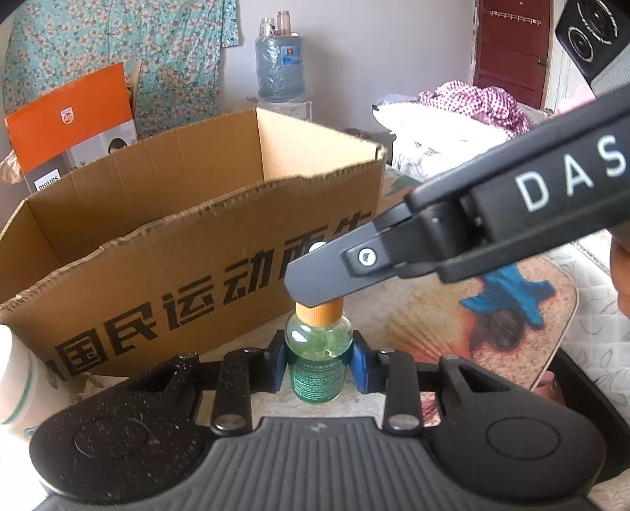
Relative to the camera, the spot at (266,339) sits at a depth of 21.6 cm.
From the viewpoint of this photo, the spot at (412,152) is 58.5 cm away.
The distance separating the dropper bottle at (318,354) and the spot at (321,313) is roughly 1.9 cm.
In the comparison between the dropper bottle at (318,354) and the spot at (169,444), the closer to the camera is the spot at (169,444).
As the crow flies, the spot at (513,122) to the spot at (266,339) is 62.9 cm.
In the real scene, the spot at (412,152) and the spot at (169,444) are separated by 65.7 cm, point to point.
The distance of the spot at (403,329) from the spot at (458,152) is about 42.8 cm.
